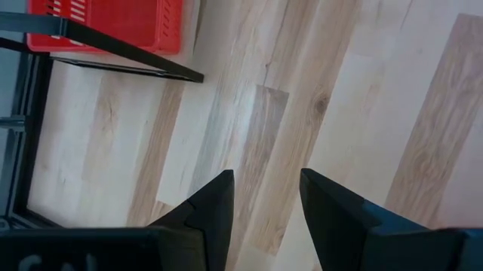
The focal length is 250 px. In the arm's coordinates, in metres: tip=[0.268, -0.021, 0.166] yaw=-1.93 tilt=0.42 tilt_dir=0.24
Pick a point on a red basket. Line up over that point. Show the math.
Red basket: at (141, 22)
Spot straight below the gripper: (291, 153)
Gap right in the image ≈ -0.179 m
Gap up in the image ≈ 0.161 m
Image right, in the arm's axes = (cos(yaw), sin(yaw)) = (cos(-1.93), sin(-1.93)) = (-0.352, -0.936)
Image up, in the arm's axes = (-sin(yaw), cos(yaw)) = (0.936, -0.352)
Move = gap right * image right + gap up * image up = -0.179 * (-0.352, -0.936) + 0.161 * (0.936, -0.352) = (0.214, 0.111) m
Target = tip + move = (0.268, -0.021) + (0.214, 0.111) = (0.482, 0.090) m
Length of the move = sqrt(0.214^2 + 0.111^2) = 0.241 m
Lined up before the move (within 0.02 m)? 0.241 >= 0.02, so no
